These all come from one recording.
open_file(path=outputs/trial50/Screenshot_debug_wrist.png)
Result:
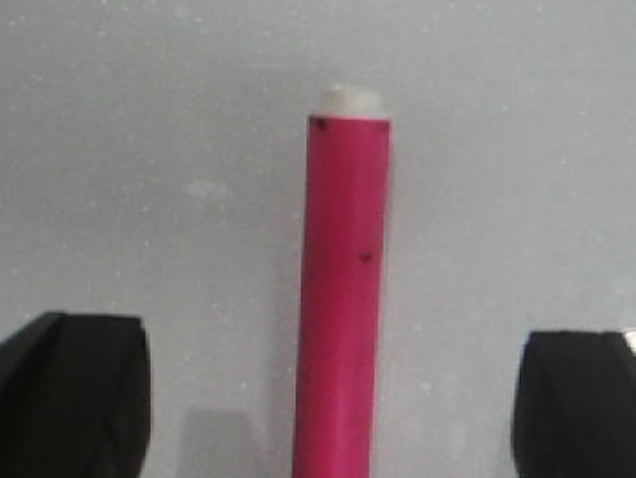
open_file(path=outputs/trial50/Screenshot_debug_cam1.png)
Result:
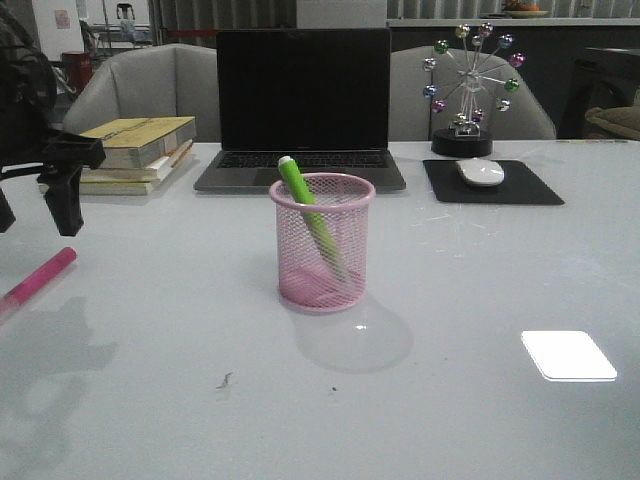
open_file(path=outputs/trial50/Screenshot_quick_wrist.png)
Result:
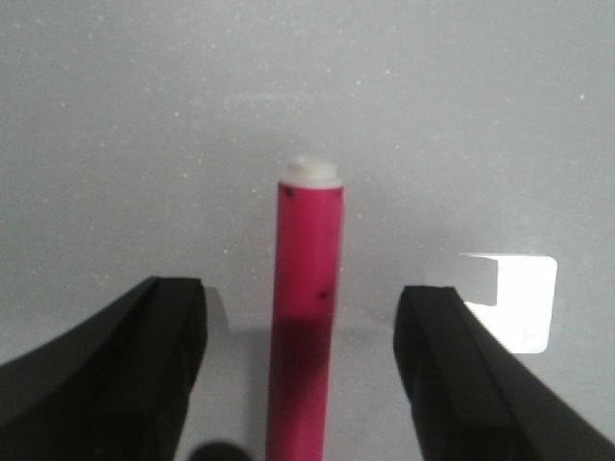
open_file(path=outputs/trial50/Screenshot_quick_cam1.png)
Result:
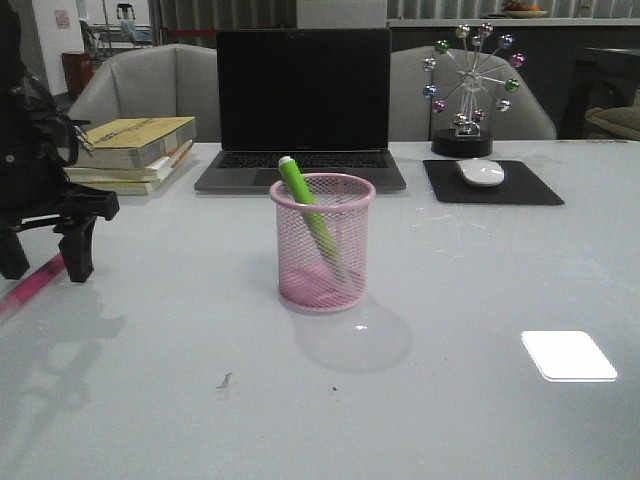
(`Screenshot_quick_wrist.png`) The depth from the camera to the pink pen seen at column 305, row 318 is 10.9 centimeters.
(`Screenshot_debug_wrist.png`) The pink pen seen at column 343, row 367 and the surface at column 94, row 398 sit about 7.5 centimeters from each other.
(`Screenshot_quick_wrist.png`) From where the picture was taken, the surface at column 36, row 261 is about 12.2 centimeters away.
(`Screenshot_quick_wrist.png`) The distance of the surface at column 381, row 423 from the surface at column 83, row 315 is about 8.5 centimeters.
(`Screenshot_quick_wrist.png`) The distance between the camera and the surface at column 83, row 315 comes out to 12.5 centimeters.
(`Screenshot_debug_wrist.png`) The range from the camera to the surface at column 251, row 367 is 17.9 centimeters.
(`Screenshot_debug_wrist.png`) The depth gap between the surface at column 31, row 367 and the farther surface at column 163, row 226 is 7.7 centimeters.
